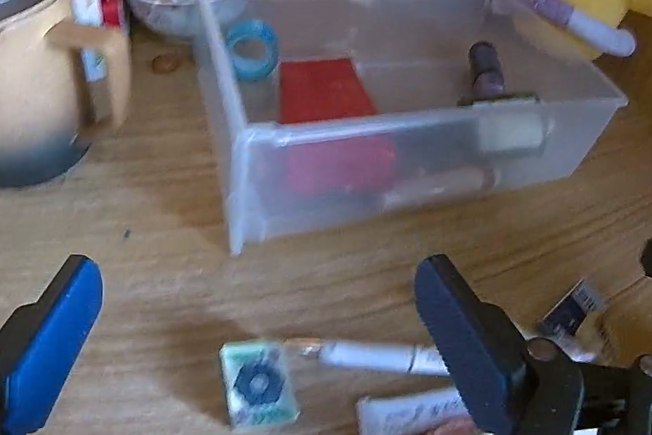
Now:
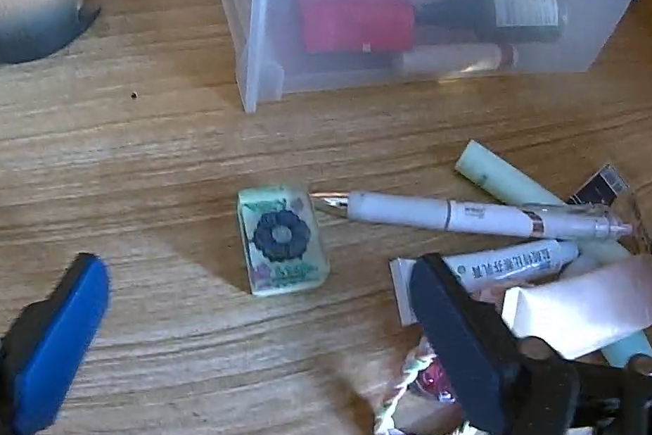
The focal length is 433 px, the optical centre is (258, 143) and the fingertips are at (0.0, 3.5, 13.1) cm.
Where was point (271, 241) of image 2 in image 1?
[249, 389]
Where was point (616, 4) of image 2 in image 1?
[602, 113]
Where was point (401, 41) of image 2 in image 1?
[380, 183]
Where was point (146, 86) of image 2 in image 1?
[139, 223]
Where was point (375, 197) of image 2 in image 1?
[345, 345]
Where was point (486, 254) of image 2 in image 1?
[445, 391]
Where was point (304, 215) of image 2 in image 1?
[280, 365]
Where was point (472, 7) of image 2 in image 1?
[454, 138]
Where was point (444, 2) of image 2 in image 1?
[425, 138]
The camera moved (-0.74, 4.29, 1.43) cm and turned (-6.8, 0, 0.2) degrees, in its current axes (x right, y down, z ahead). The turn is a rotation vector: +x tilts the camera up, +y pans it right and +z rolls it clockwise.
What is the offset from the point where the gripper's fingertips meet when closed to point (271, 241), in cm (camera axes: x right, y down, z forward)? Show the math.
In image 1: (249, 389)
Lens distortion: too large to triangulate
Depth ≈ 13.9 cm
Right of the camera = (x - centre x) · depth / focal length = (271 - 258) · 13.9 / 433 = 0.4 cm
Down from the camera = (y - centre y) · depth / focal length = (241 - 143) · 13.9 / 433 = 3.1 cm
From the fingertips = (right, down, depth) - fingertips = (0.4, 3.1, 13.9) - (0.0, 3.5, 13.1) = (0.4, -0.4, 0.8) cm
Is that point where the fingertips would close? maybe
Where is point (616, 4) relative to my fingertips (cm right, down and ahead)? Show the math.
In image 1: (602, 113)
Lens distortion: too large to triangulate
Depth ≈ 19.0 cm
Right of the camera ≈ 22.3 cm
Down from the camera ≈ -8.6 cm
From the fingertips = (right, down, depth) - fingertips = (22.3, -8.6, 19.0) - (0.0, 3.5, 13.1) = (22.3, -12.1, 5.9) cm
Is that point where the fingertips would close? no
